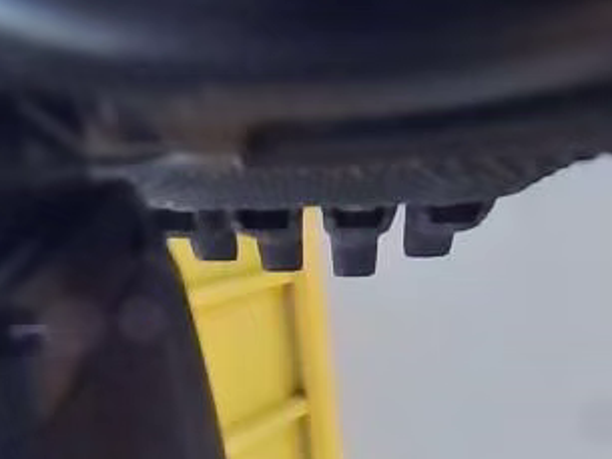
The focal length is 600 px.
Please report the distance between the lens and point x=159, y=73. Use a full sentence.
Relative to the camera, point x=159, y=73 sits at a depth of 6.7 cm.
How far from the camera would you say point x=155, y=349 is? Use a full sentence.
The distance from the camera to point x=155, y=349 is 6.3 cm.
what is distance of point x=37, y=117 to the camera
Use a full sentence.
Measured from the camera, point x=37, y=117 is 6.1 cm away.
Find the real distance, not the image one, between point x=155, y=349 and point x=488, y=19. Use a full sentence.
A straight line from point x=155, y=349 to point x=488, y=19 would be 5.2 cm long.
